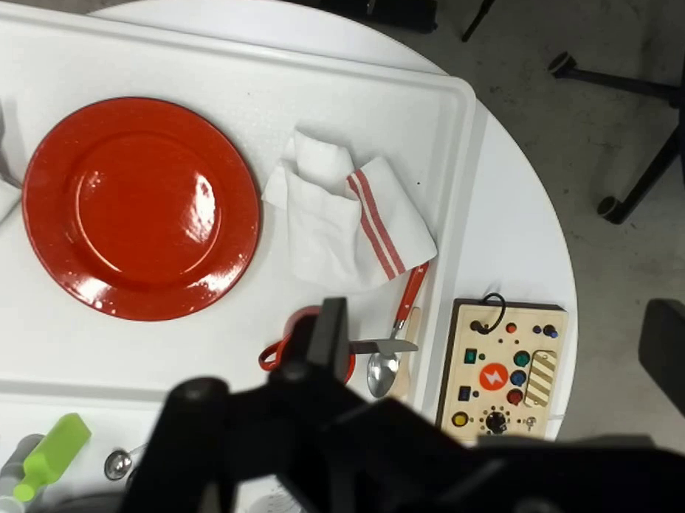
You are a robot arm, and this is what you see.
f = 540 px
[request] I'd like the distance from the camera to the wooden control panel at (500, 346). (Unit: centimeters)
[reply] The wooden control panel at (500, 346) sits about 67.3 cm away.
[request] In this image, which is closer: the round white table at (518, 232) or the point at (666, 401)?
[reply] The nearer one is the round white table at (518, 232).
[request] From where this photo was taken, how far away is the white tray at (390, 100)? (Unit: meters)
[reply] I'd say 0.631 m.
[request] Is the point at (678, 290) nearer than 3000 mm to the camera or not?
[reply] yep
